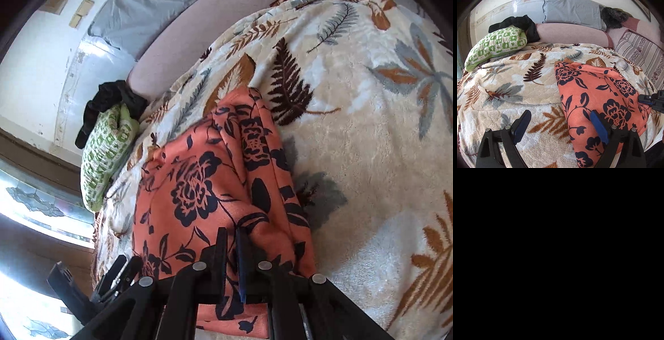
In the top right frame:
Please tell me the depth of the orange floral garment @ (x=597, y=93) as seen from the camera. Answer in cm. Looking through the camera, the orange floral garment @ (x=597, y=93) is about 13.5 cm away.
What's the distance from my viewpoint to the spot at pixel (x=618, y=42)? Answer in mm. The estimated depth of the spot at pixel (x=618, y=42) from the camera is 517 mm.
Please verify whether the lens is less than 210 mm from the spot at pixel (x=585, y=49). No.
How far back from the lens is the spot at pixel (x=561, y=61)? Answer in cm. The camera is separated from the spot at pixel (x=561, y=61) by 23.8 cm.
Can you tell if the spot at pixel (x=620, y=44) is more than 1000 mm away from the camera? No.
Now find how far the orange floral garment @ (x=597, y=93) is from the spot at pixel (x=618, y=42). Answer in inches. Measured point to point, the spot at pixel (x=618, y=42) and the orange floral garment @ (x=597, y=93) are 31.2 in apart.
